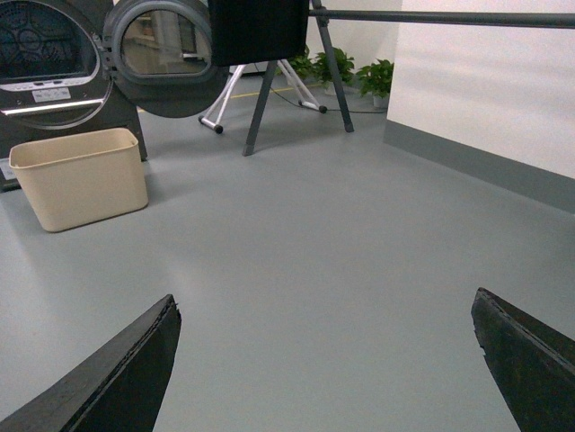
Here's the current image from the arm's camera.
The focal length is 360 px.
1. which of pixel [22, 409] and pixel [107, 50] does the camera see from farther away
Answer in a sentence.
Pixel [107, 50] is further away.
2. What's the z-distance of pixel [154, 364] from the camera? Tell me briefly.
84 mm, roughly.
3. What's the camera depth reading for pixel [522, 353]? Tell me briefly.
Roughly 80 mm from the viewpoint.
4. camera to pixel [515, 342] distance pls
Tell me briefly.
Roughly 82 mm from the viewpoint.
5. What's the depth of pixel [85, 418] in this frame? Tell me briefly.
Roughly 62 mm.
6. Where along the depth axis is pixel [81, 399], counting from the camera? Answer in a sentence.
It's about 63 mm away.
